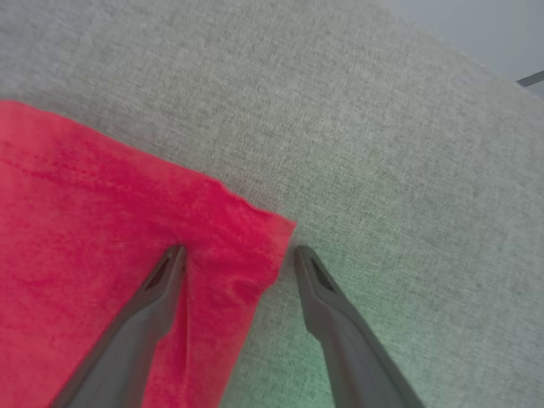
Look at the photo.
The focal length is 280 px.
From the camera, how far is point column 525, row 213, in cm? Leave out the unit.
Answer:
12.1
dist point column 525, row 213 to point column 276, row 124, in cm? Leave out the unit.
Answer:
10.5
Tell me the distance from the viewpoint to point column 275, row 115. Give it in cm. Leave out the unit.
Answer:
10.6
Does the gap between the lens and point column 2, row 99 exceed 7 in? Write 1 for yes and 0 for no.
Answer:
0
